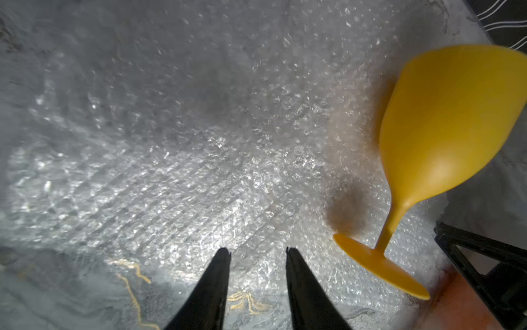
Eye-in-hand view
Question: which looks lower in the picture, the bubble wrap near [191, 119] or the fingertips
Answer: the fingertips

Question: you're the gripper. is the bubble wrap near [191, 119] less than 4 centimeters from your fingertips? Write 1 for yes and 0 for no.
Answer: 0

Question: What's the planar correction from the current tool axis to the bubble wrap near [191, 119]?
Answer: left by 5.0 centimeters, then up by 5.1 centimeters

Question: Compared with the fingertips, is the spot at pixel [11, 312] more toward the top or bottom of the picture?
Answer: bottom

